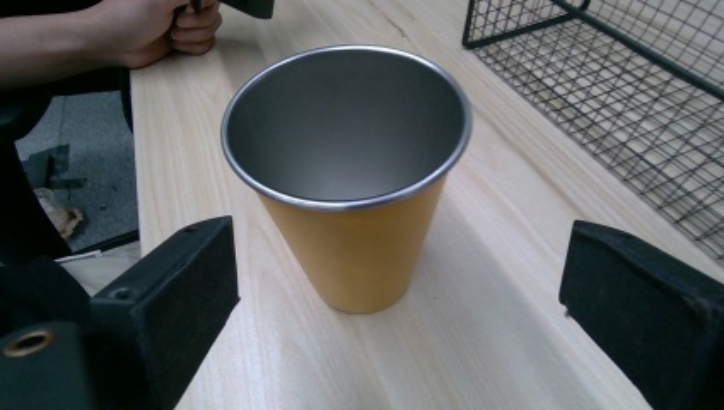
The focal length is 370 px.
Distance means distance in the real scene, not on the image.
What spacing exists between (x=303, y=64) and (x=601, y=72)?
0.30 meters

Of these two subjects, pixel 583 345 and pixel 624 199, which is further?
pixel 624 199

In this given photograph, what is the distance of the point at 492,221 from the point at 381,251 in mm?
125

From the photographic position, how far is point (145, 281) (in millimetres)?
62

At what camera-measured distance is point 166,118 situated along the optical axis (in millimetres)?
306

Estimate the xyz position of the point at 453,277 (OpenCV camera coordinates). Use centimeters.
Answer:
(5.2, 4.1, 21.1)

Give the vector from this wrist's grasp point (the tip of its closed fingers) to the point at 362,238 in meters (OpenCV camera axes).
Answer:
(-0.008, 0.004, 0.008)

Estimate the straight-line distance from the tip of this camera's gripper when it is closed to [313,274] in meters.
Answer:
0.07

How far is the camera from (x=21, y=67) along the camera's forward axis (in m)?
0.31

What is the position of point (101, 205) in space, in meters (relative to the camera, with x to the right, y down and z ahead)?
(-0.762, 0.003, 1.080)

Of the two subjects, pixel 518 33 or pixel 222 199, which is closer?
pixel 222 199

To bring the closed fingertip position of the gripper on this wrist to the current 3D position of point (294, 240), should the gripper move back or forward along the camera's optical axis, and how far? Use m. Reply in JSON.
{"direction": "forward", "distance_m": 0.025}

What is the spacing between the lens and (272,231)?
23.5cm

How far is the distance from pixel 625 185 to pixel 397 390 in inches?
7.93

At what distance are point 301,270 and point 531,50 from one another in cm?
29.7

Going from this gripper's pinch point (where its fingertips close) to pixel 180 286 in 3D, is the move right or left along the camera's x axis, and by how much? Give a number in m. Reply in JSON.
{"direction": "left", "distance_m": 0.041}

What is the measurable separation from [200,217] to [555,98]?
0.29m

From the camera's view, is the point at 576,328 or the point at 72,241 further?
the point at 72,241

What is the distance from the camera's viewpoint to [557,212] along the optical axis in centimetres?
23.5

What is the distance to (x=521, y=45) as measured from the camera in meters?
0.35

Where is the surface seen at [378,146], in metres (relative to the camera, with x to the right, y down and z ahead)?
(0.008, -0.029, 0.181)

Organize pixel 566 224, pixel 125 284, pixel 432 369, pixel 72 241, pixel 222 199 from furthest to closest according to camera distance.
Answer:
pixel 72 241 > pixel 222 199 > pixel 566 224 > pixel 432 369 > pixel 125 284

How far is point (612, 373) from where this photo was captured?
0.18 metres

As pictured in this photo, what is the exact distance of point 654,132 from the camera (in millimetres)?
274

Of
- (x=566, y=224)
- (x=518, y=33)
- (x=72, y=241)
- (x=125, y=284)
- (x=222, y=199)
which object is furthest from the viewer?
(x=72, y=241)

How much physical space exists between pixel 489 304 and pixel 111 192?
1.23 m

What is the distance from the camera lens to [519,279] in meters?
0.21
